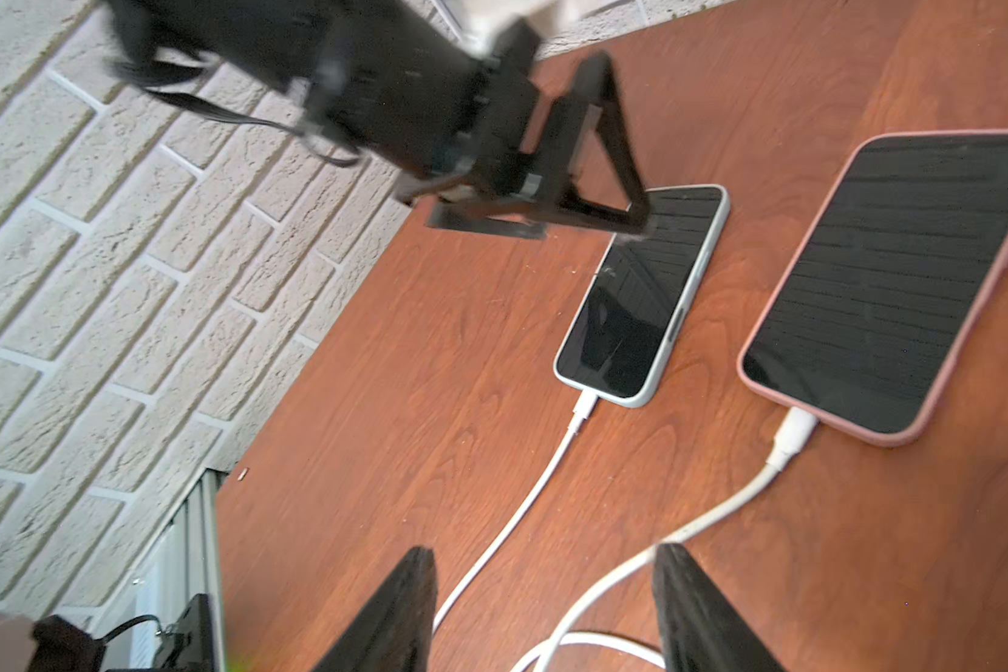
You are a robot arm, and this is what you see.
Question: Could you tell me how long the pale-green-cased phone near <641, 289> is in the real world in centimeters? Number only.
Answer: 15.7

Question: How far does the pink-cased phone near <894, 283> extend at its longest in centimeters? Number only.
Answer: 15.4

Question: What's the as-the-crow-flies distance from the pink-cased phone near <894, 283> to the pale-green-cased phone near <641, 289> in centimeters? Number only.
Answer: 13.1

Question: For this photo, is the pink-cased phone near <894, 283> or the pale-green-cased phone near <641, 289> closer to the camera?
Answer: pink-cased phone

